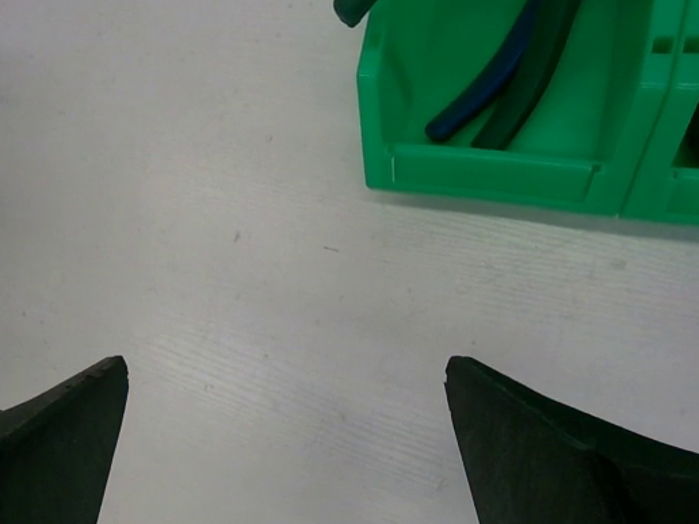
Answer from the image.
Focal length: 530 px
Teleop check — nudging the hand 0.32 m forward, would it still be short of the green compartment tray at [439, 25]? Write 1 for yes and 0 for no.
0
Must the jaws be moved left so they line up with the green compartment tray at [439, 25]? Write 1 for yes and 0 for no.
0
